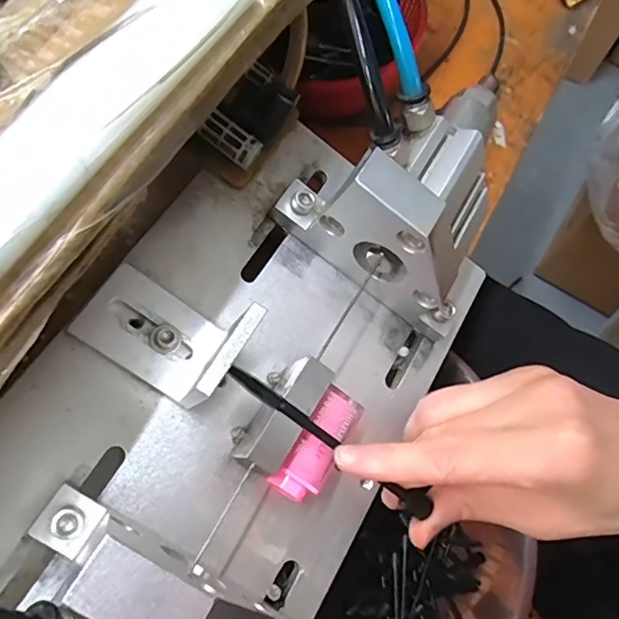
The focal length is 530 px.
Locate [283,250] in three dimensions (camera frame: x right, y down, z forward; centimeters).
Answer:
(-1.3, -2.9, 26.1)

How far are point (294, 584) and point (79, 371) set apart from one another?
12.8 centimetres

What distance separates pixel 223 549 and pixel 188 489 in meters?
0.029

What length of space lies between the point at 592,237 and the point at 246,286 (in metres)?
0.976

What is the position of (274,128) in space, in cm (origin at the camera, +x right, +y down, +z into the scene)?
(-1.8, -9.1, 26.3)

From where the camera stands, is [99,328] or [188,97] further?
[99,328]

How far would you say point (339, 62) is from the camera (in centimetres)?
32.1

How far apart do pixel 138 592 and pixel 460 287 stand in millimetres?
219

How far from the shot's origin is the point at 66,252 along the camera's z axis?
150 millimetres

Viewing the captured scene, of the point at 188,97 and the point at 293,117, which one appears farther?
the point at 293,117

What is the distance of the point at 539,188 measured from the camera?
4.049 feet

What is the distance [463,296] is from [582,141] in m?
1.173

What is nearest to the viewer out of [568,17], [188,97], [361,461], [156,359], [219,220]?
[188,97]

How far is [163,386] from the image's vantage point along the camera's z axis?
0.222 metres

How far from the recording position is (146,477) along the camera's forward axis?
21.6 cm

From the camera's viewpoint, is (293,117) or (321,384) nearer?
(321,384)

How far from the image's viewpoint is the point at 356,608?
1.418 feet

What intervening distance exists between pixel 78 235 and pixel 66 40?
0.234ft

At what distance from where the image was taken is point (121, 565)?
0.480 ft

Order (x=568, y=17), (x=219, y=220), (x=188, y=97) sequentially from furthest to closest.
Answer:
(x=568, y=17) > (x=219, y=220) > (x=188, y=97)

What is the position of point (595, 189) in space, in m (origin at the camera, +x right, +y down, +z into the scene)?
(0.478, -0.200, 0.878)

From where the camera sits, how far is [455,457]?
187mm

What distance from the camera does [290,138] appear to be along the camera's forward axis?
0.909 feet
